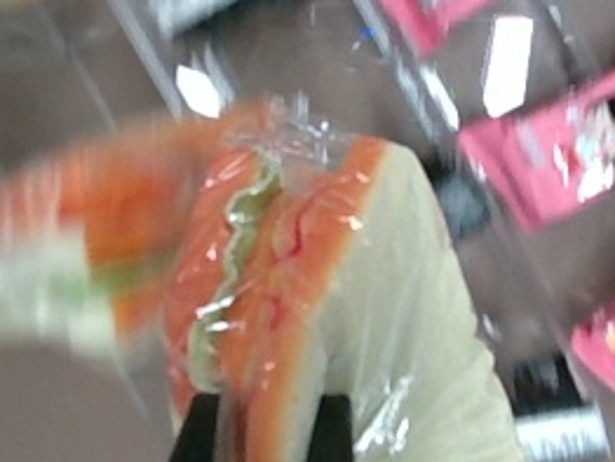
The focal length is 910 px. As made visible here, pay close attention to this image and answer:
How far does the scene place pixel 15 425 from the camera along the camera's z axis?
530mm

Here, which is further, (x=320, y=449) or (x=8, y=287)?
(x=8, y=287)

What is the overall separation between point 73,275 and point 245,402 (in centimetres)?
11.7

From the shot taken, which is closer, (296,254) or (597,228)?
(296,254)

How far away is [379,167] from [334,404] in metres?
0.048

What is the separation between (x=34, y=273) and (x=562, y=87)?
31.0 cm

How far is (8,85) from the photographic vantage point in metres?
0.483

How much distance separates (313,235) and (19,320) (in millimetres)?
162

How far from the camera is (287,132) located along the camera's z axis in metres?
0.200

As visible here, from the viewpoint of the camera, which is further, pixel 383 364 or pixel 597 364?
pixel 597 364

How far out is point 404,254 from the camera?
0.168 m

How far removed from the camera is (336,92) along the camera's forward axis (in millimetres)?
473

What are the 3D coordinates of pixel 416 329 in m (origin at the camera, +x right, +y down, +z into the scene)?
(0.020, 0.018, 0.168)

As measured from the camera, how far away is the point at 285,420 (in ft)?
0.446

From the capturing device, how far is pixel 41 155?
1.609 ft

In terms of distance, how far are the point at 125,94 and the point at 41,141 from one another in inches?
2.09

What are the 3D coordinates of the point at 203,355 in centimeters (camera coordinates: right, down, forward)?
(-1.8, 2.1, 16.2)

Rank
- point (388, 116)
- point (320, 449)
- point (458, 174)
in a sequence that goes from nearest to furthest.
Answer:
1. point (320, 449)
2. point (458, 174)
3. point (388, 116)

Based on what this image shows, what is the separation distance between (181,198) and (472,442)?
12.4 cm

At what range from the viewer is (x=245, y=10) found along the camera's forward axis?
347 millimetres

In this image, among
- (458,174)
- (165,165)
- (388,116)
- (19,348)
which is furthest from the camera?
(19,348)

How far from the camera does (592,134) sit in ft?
1.348

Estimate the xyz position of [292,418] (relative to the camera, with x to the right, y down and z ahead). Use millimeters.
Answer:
(-2, 27, 136)
